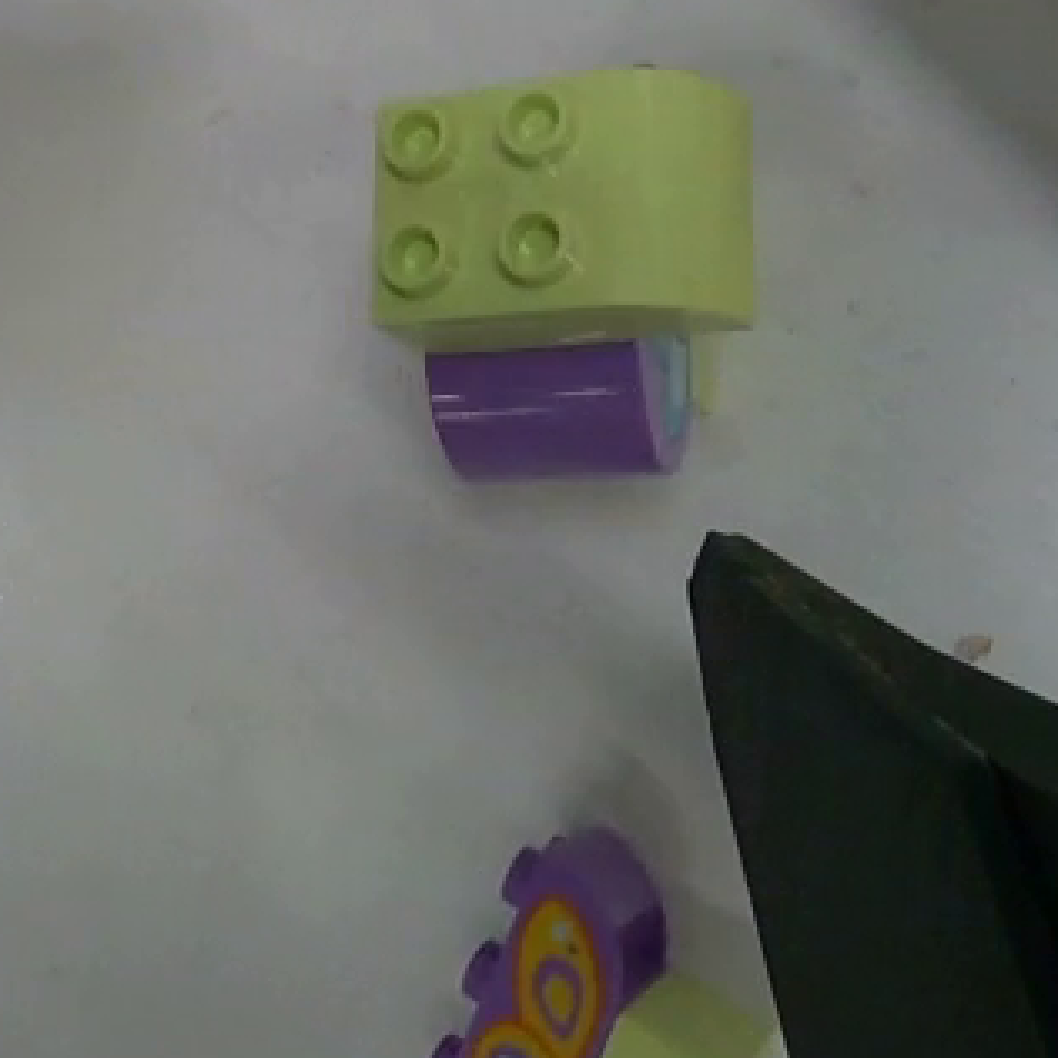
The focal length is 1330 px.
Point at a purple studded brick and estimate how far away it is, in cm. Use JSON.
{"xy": [590, 868], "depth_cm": 20.3}
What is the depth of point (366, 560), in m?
0.252
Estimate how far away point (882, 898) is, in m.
0.094
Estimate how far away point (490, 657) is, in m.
0.239
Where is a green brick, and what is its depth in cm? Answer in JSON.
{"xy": [554, 209], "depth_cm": 16.5}
